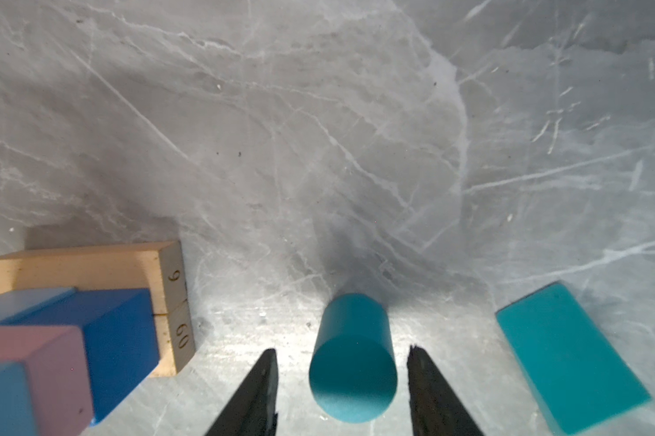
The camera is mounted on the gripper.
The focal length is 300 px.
### Sideways adjustment for the teal prism @ x=569, y=357? Reply in plain English.
Relative to the jaws, the side-to-side position of the teal prism @ x=569, y=357 is 83 mm right.

### What's the approach-axis offset to the teal prism @ x=569, y=357 from the fingertips? Reply in plain English.
In the gripper's forward direction, the gap from the tips to the teal prism @ x=569, y=357 measures 9 mm.

### How far left/right, up/down and in/out from the fingertips is the pink slab @ x=7, y=351? Reply in plain English.
The three-part move needed to put the fingertips on the pink slab @ x=7, y=351 is 85 mm left, 20 mm up and 10 mm back.

### distance left right from fingers to the teal cylinder @ x=354, y=359? Reply in plain English.
Measured left/right from the fingertips, the teal cylinder @ x=354, y=359 sits 4 mm right.

